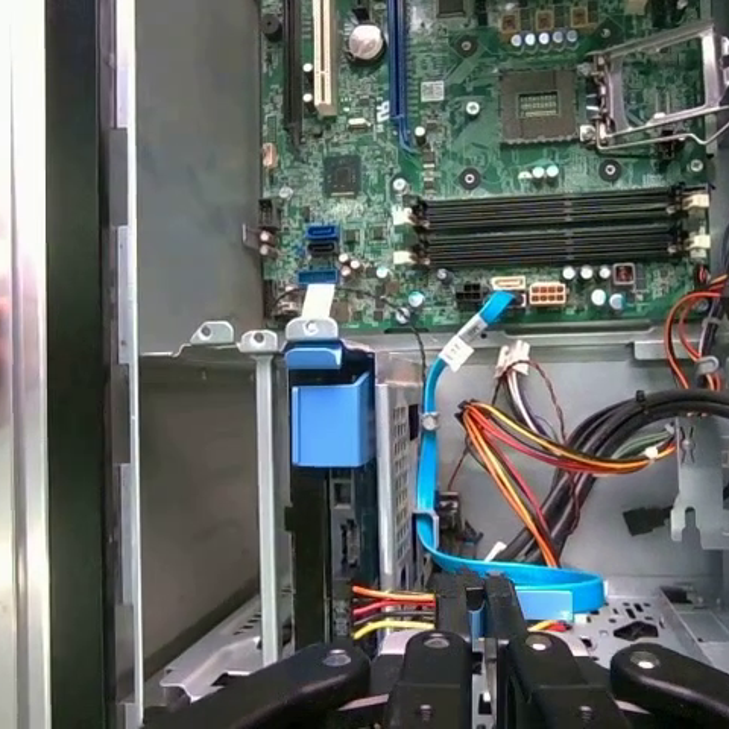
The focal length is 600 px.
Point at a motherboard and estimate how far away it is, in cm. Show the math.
Position in the image: (444, 167)
Endpoints: (263, 166), (706, 166)
Apparent size = 706 - 263 = 443 px
Real size ~ 24.3 cm
Depth = focal length * real size / apparent size = 600 * 24.3 / 443 = 32.9 cm
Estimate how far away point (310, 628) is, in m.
0.20
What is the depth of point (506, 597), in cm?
14.3
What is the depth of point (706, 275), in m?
0.30
